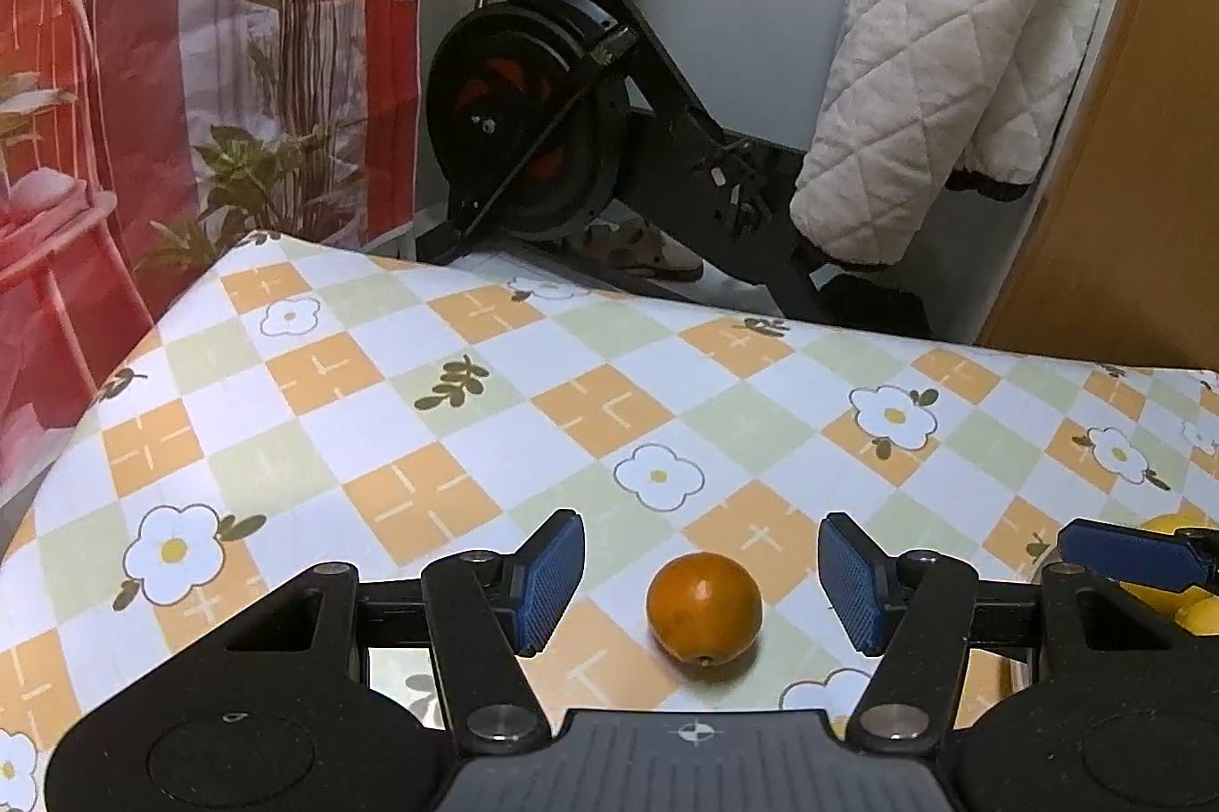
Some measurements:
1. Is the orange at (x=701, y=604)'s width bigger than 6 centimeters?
No.
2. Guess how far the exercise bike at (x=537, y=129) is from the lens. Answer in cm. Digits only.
109.7
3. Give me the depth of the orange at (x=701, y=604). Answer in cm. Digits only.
22.7
